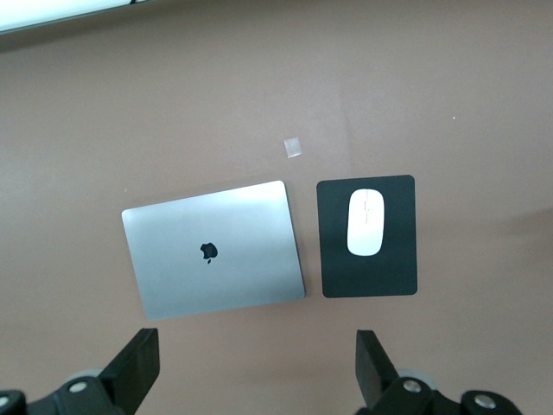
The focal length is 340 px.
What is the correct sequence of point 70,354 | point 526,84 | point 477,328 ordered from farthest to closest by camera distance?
point 70,354 → point 477,328 → point 526,84

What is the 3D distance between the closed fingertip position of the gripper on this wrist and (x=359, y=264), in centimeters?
44.5

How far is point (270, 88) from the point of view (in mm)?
562

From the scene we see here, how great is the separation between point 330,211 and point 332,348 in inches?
9.87

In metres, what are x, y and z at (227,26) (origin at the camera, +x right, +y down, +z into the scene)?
(-0.086, -0.309, 0.557)

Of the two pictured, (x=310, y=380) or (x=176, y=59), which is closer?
(x=176, y=59)

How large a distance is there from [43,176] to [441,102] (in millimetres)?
718

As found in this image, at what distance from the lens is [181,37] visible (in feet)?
1.858

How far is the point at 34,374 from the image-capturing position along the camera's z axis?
0.673 metres

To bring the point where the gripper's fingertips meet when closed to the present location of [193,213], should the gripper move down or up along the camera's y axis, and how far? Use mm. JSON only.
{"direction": "up", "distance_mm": 59}

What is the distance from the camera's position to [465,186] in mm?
550

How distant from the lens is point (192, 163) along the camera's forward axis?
0.590 meters

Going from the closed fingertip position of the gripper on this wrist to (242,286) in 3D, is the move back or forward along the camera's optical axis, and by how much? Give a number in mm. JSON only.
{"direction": "forward", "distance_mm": 432}

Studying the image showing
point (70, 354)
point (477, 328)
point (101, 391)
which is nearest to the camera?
point (101, 391)

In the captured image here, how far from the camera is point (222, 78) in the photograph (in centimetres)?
56.8

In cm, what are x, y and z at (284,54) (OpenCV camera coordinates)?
(0.9, -25.9, 55.3)

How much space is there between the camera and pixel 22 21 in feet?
1.894

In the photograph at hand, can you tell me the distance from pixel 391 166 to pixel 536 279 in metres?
0.307

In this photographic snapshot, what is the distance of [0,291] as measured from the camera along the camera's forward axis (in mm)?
658

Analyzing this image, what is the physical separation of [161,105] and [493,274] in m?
0.640

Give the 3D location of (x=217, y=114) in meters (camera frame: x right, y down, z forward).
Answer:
(-0.107, -0.167, 0.576)

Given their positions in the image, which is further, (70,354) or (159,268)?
(70,354)

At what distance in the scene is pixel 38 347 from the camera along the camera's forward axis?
665 mm

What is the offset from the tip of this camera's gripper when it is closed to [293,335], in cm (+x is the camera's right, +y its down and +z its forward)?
(3.6, 16.3, 44.4)

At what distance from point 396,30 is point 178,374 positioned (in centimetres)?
72.2

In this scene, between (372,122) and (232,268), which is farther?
(232,268)

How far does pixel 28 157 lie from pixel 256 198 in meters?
0.437
